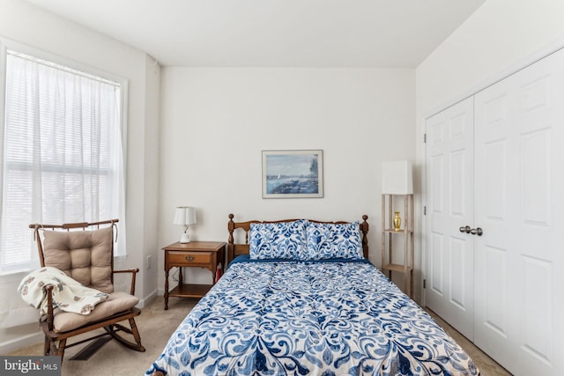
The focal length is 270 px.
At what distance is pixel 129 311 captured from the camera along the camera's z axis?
7.22 ft

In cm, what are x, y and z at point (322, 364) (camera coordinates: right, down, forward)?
(19, 85, 130)

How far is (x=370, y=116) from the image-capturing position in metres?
3.48

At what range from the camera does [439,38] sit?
2812mm

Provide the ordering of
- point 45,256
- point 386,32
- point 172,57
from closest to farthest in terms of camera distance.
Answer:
point 45,256 → point 386,32 → point 172,57

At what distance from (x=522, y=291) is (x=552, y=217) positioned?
59 cm

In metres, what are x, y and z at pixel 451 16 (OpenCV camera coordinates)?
(1.55, -1.57, 2.46)

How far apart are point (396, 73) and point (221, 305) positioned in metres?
3.40

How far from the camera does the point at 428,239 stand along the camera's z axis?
3146 mm

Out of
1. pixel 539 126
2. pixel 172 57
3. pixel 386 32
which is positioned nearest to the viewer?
pixel 539 126

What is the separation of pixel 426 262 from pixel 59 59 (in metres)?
4.40

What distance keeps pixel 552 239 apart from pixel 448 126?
1.46 meters

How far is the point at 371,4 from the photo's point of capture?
7.60 ft

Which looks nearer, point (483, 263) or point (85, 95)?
point (483, 263)

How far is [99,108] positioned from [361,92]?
3.06m

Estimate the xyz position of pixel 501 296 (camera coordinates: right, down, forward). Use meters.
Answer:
(1.71, 0.84, 2.09)

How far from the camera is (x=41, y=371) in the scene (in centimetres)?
181

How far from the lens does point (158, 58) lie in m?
3.30

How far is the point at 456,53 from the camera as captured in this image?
266 centimetres

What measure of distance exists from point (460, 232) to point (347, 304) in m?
1.55

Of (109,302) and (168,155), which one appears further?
(168,155)

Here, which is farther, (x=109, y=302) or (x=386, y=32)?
(x=386, y=32)

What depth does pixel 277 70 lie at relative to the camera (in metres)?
3.51
